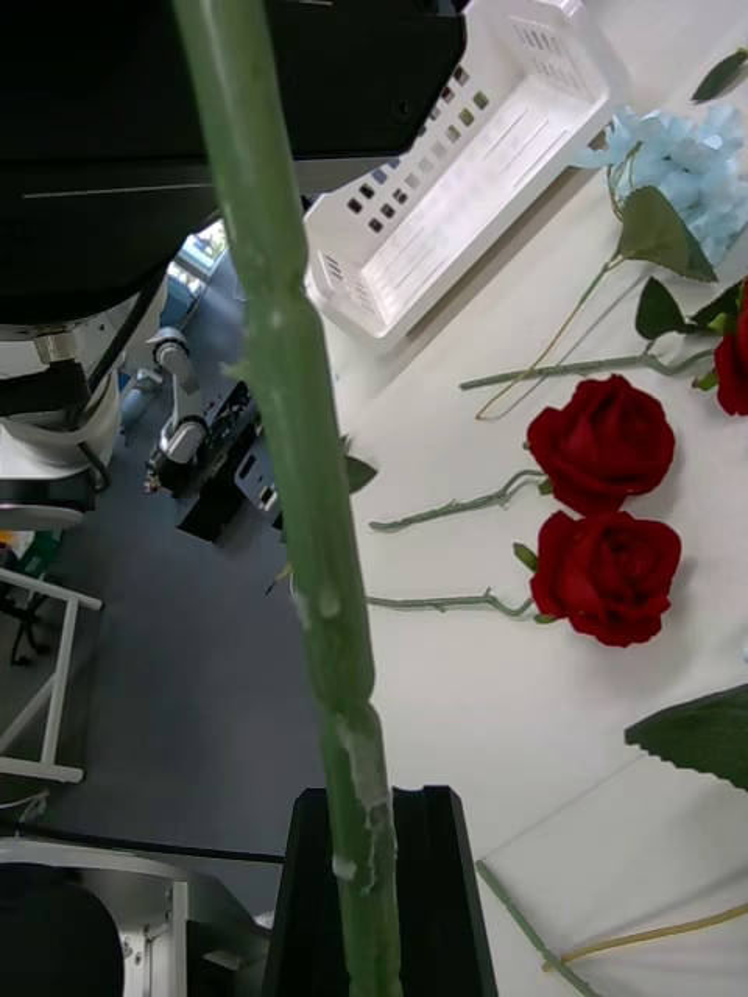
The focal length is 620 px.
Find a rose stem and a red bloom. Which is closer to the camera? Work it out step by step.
Rose stem: at (505, 493), depth ≈ 51.1 cm
Red bloom: at (614, 580), depth ≈ 34.6 cm
Comparison: 34.6 < 51.1
Closer: red bloom
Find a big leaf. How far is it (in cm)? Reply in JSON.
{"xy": [717, 732], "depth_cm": 24.8}
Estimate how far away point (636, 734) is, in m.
0.275
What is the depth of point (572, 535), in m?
0.365
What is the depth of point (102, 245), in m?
0.114
